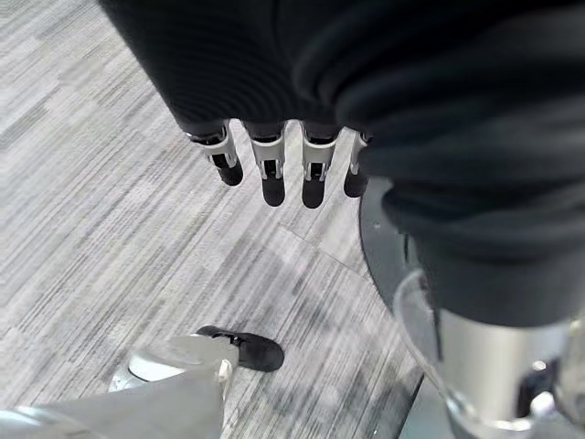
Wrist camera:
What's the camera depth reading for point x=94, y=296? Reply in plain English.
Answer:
In camera coordinates, point x=94, y=296 has a depth of 563 millimeters.
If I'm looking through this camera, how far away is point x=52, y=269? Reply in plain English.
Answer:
Along the camera's viewing axis, point x=52, y=269 is 560 millimeters out.
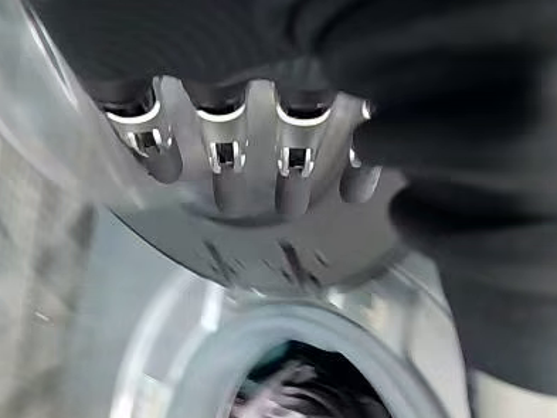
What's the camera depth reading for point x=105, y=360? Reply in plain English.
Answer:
In camera coordinates, point x=105, y=360 has a depth of 533 millimeters.
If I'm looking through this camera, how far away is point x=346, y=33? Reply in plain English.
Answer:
Along the camera's viewing axis, point x=346, y=33 is 70 millimeters out.
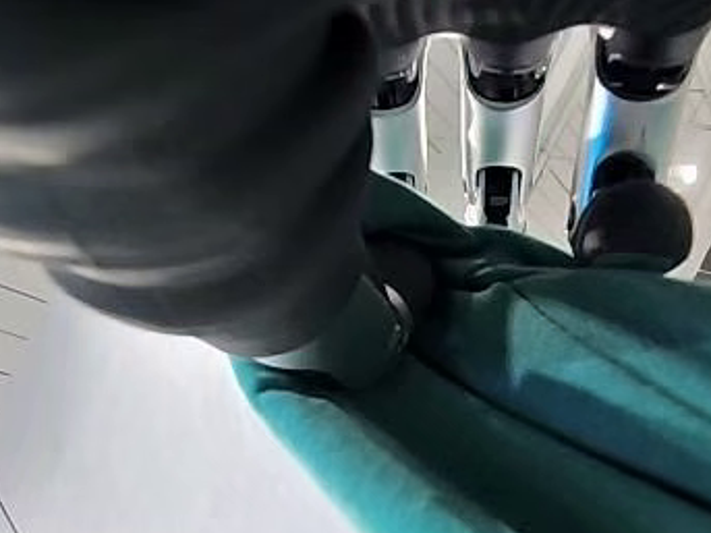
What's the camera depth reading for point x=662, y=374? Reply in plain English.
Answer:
In camera coordinates, point x=662, y=374 has a depth of 80 millimeters.
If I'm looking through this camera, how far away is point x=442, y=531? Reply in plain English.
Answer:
Along the camera's viewing axis, point x=442, y=531 is 83 millimeters out.
